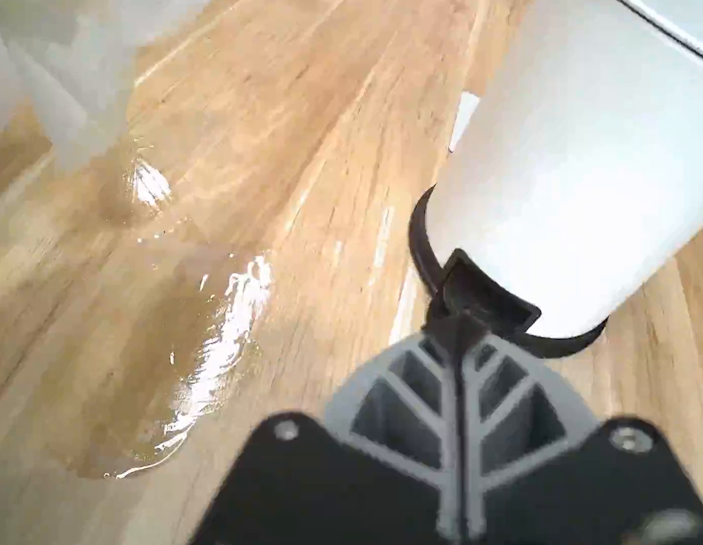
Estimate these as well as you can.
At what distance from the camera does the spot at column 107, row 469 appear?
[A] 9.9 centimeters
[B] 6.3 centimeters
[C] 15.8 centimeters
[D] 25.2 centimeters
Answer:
D
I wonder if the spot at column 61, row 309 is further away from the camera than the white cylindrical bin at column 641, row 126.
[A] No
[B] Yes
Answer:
B
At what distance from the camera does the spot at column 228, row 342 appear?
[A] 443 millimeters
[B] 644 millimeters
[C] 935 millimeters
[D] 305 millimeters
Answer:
D
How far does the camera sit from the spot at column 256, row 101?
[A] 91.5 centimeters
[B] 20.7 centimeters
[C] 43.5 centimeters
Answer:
C
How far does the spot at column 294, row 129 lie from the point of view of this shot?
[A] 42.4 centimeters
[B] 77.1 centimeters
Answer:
A
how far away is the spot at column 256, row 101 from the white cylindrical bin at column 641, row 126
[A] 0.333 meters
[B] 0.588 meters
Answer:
A
